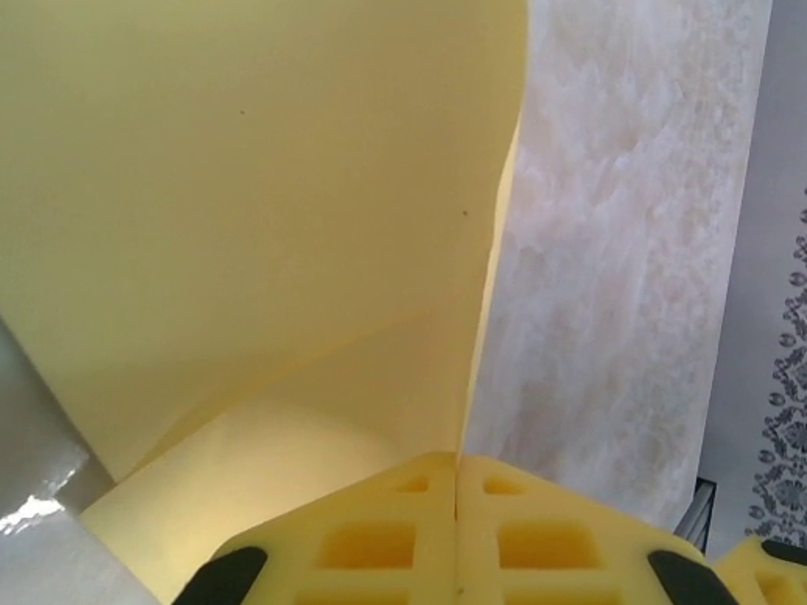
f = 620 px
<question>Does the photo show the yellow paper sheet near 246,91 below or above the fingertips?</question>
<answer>above</answer>
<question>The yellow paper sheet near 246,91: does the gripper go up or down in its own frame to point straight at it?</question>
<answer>up</answer>
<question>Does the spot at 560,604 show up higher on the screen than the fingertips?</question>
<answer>nope</answer>
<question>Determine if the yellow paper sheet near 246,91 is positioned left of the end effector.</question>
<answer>yep</answer>
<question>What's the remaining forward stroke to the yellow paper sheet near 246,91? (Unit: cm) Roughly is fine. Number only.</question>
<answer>4</answer>
